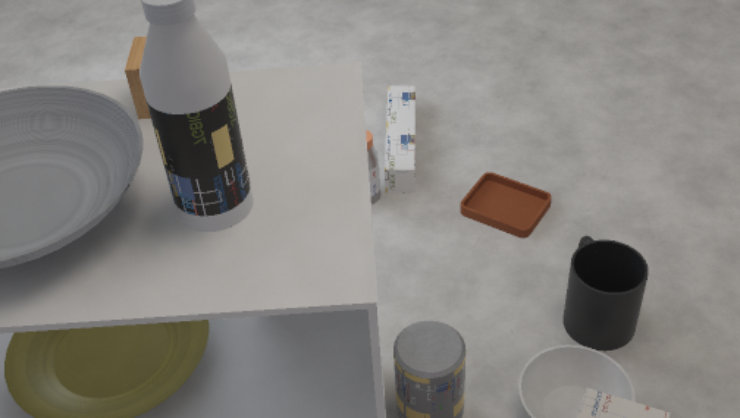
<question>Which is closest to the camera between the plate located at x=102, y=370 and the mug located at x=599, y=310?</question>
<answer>The plate.</answer>
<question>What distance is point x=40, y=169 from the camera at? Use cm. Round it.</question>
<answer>66 centimetres.</answer>
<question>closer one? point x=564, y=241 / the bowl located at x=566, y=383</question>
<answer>The bowl located at x=566, y=383.</answer>
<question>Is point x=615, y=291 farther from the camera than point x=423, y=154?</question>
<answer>No.</answer>
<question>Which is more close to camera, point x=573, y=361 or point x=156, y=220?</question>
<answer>Point x=156, y=220.</answer>
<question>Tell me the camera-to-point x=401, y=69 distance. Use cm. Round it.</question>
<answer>147 centimetres.</answer>
